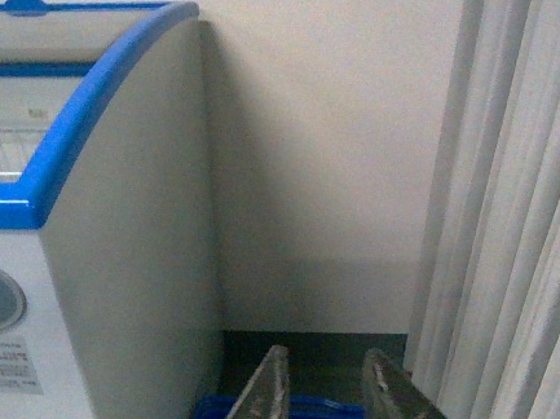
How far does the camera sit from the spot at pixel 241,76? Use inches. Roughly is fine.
roughly 33 inches
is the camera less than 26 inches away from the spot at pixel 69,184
yes
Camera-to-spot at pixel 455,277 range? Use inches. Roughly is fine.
roughly 28 inches
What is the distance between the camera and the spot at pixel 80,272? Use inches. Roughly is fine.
roughly 17 inches
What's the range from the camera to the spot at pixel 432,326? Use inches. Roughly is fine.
roughly 31 inches
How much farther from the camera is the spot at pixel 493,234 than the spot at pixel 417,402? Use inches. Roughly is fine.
roughly 20 inches
